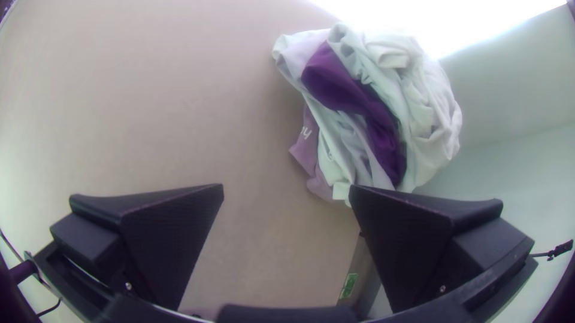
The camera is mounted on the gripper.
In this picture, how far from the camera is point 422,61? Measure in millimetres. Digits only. 225
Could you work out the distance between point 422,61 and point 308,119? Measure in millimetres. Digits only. 194
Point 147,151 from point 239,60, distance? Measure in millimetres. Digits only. 193
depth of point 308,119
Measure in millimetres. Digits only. 316
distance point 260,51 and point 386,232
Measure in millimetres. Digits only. 322
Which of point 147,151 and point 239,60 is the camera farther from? point 239,60
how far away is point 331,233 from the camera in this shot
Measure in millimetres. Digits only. 320
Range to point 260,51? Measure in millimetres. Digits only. 321
